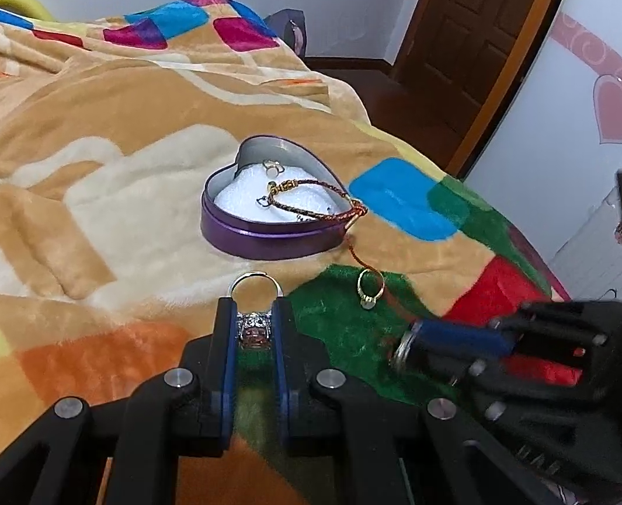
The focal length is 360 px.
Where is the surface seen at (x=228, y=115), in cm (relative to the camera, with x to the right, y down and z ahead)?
(-7.5, -12.7, 31.0)

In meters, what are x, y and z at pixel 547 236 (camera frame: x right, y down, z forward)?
(0.825, -0.034, 1.048)

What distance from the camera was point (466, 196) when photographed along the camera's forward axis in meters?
0.36

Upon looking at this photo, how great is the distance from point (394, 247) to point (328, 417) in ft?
0.68

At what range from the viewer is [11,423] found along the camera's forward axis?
3.69 inches

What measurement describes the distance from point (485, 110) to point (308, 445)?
1.27 meters

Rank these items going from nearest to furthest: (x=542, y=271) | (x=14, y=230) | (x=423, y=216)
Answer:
(x=14, y=230), (x=423, y=216), (x=542, y=271)

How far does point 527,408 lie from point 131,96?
353 millimetres

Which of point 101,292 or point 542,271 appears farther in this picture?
point 542,271

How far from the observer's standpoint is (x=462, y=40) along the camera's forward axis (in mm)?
1572

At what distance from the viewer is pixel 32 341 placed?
124 millimetres

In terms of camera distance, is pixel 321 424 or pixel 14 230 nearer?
pixel 321 424

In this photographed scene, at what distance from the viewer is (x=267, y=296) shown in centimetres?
21.0

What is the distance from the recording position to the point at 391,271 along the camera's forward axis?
0.25 m

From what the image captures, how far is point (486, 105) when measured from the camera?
105.3cm

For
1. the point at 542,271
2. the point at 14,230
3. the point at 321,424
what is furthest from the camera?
the point at 542,271

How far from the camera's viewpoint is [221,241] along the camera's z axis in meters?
0.23

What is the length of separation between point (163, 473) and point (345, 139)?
1.131 ft

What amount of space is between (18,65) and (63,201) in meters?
0.35

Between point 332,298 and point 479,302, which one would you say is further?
point 479,302

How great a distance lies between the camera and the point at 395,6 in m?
1.74

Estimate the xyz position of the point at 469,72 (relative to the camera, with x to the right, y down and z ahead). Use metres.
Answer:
(0.890, -0.929, 1.625)

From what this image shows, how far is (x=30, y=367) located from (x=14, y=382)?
0.01m
